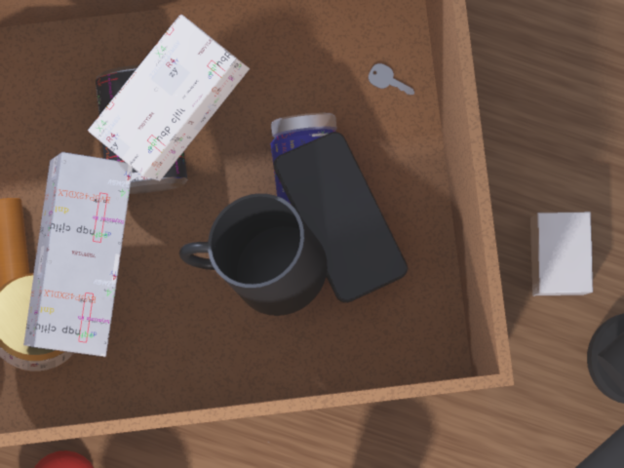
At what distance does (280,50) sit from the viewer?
187.8 cm

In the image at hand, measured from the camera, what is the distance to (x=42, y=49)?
6.143ft

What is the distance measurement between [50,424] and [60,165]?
0.29 meters

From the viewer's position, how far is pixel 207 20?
1.88 m

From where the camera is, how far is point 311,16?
188.1 cm

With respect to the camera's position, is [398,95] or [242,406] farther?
[398,95]

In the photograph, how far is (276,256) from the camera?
5.839ft

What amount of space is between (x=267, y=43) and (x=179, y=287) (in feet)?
0.80

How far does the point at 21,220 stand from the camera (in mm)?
1838

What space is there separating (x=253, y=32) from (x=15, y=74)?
228 mm

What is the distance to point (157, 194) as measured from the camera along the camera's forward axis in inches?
73.39

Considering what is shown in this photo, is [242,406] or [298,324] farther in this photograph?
[298,324]

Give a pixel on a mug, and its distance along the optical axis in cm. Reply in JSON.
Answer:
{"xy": [263, 254], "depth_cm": 178.4}

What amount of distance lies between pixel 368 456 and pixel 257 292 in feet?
0.79

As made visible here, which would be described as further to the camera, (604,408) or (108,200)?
(604,408)

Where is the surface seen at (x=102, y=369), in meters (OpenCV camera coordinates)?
(-0.195, 0.126, 1.850)

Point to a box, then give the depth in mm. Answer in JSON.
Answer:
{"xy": [561, 253], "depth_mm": 1821}

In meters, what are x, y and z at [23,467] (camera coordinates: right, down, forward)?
(-0.268, 0.217, 1.843)

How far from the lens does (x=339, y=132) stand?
6.145 feet
